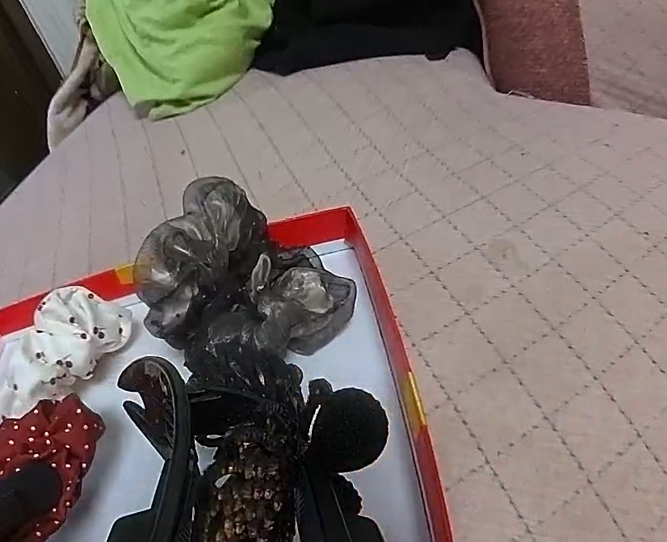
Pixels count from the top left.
Depth to the spot at (267, 321), please. -> 214 millimeters
Say the depth of the red scrunchie at (46, 450). -> 166 millimeters
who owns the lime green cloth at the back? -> can't tell from a photo
Which is nearest the camera out of the spot at (568, 118) and the pink quilted bed at (610, 290)? -> the pink quilted bed at (610, 290)
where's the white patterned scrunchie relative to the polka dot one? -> It's right next to the polka dot scrunchie, just above it in the image.
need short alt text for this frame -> Hair accessories in a shallow red-edged box
In this picture, how far from the camera is the spot at (405, 207)? -> 327 millimeters
